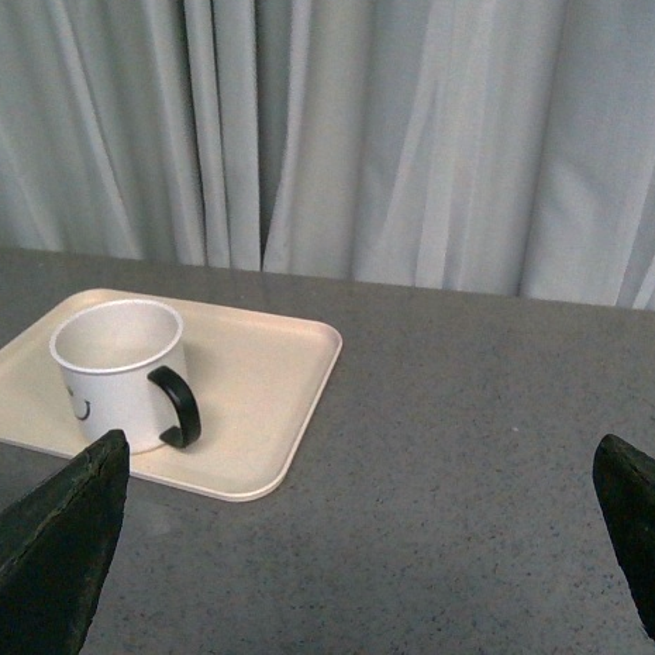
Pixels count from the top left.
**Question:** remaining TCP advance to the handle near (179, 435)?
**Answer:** About 23.9 cm.

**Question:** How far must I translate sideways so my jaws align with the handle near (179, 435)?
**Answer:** Left by 10.9 cm.

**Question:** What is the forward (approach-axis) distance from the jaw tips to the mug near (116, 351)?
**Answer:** About 30.9 cm.

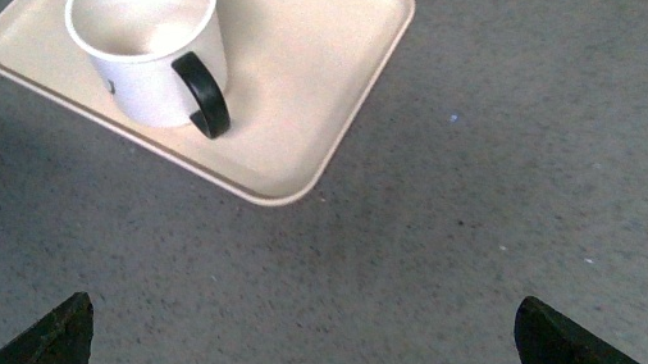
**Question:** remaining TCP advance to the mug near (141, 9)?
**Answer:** About 30.5 cm.

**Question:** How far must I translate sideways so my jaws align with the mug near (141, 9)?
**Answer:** Left by 9.6 cm.

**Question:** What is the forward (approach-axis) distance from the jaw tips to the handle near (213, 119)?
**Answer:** About 22.0 cm.

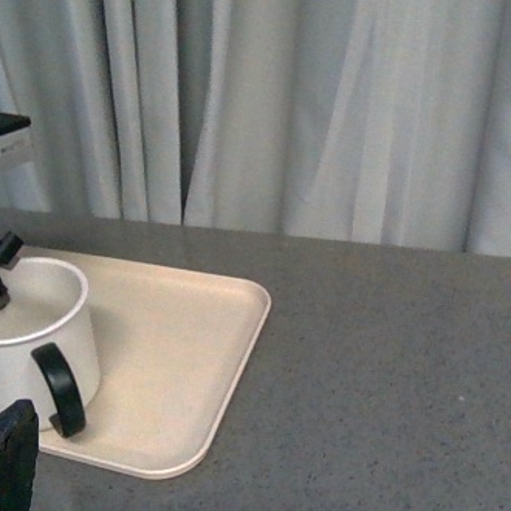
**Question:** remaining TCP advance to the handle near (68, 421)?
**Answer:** About 20.8 cm.

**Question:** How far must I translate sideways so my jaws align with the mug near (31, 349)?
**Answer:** Left by 14.0 cm.

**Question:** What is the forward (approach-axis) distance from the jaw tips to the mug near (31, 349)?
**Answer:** About 23.4 cm.

